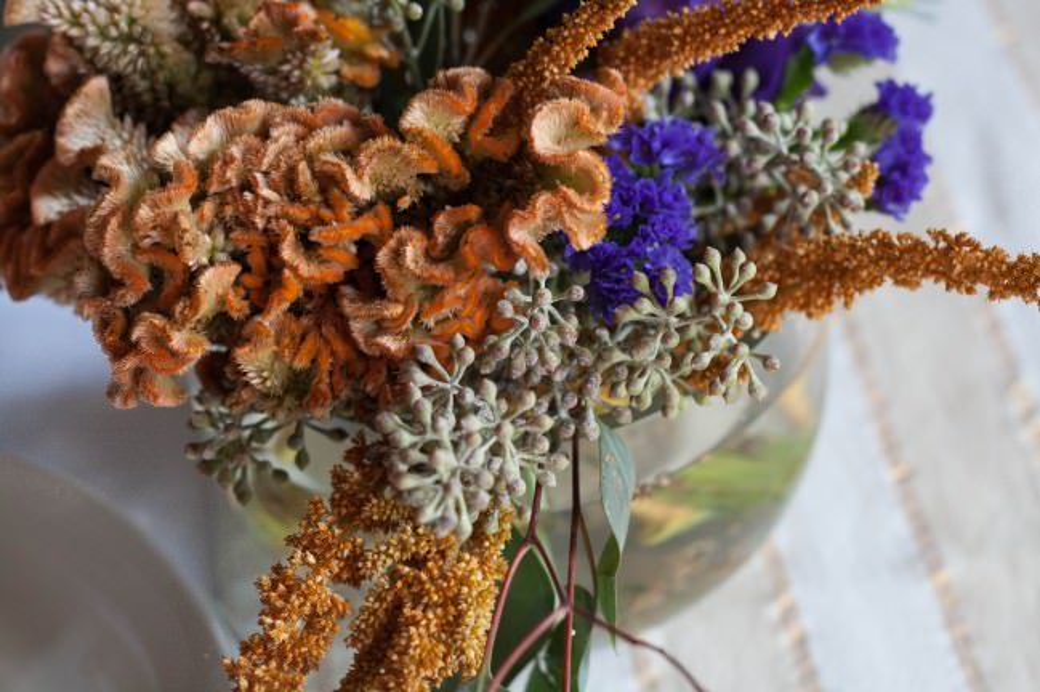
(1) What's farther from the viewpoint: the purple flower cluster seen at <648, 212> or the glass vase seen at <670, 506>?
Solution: The glass vase.
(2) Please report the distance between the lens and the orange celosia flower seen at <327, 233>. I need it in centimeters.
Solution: 36.3 centimeters.
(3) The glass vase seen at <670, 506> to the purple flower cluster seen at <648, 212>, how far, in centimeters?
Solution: 10.2 centimeters.
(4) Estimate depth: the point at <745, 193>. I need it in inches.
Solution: 17.0 inches.
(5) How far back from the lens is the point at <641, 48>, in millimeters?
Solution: 395 millimeters.
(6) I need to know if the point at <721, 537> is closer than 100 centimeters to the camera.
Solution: Yes.
